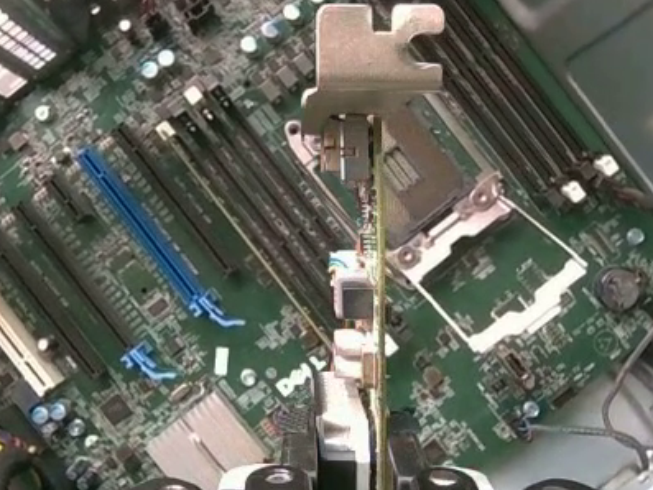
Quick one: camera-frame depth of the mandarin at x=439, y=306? This image doesn't seem to have a mandarin in it.
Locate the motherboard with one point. x=282, y=13
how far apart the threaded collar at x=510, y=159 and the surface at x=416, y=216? I can't see the threaded collar here.
